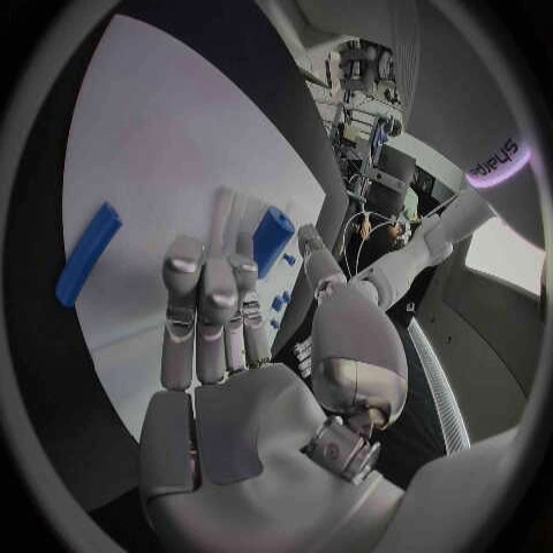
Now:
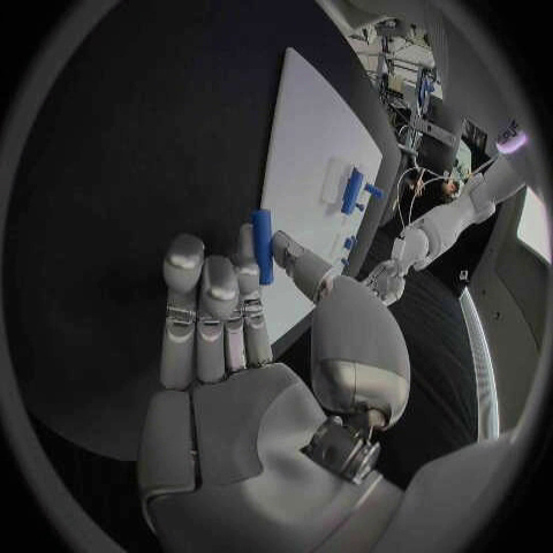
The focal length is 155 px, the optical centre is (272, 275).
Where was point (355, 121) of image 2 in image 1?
[281, 143]
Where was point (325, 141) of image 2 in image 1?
[214, 163]
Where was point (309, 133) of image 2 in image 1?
[174, 148]
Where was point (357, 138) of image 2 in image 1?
[285, 168]
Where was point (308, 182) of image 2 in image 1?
[178, 231]
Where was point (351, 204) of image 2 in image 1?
[267, 261]
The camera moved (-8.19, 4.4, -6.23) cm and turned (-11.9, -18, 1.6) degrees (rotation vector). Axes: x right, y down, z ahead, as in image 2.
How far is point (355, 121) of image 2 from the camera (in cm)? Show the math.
In image 1: (281, 143)
Lens distortion: too large to triangulate
Depth ≈ 17.7 cm
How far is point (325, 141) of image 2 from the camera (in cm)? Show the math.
In image 1: (214, 163)
Lens distortion: too large to triangulate
Depth ≈ 15.9 cm
